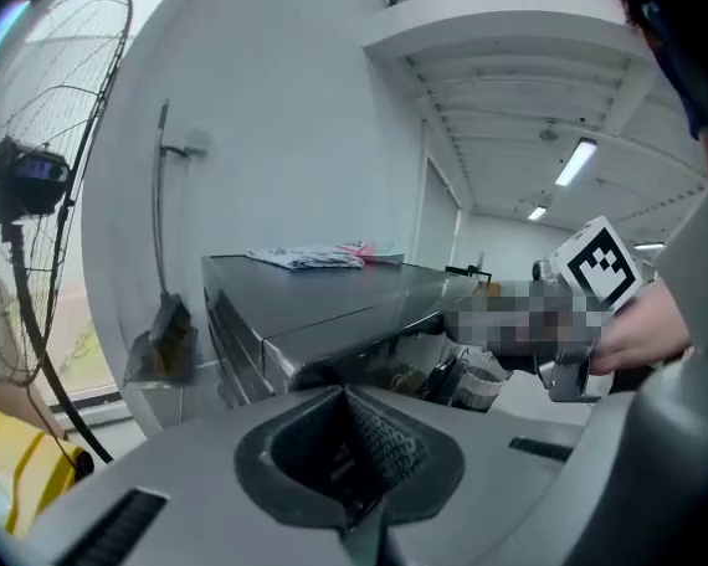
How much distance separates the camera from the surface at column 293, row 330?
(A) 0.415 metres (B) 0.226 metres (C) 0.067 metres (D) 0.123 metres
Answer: (D) 0.123 metres
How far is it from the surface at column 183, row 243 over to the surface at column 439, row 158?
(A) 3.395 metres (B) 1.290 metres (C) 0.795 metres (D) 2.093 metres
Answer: (A) 3.395 metres
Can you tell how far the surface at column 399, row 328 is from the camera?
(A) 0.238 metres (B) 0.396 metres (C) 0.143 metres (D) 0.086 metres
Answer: (C) 0.143 metres
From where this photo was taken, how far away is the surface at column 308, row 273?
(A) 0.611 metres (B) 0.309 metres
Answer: (B) 0.309 metres
